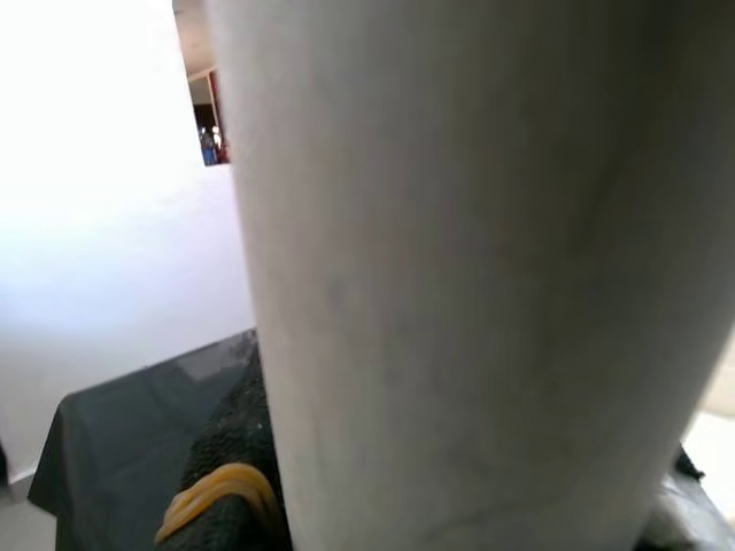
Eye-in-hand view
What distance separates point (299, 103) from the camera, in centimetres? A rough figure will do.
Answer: Roughly 5 centimetres from the viewpoint.
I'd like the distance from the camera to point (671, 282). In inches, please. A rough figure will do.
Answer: 2 inches.
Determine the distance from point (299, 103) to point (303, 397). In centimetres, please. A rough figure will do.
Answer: Just about 4 centimetres.
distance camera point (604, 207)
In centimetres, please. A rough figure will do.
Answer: I'd estimate 4 centimetres.
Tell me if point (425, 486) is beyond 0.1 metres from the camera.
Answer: nope
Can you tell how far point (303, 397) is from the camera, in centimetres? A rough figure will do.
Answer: Somewhere near 6 centimetres.
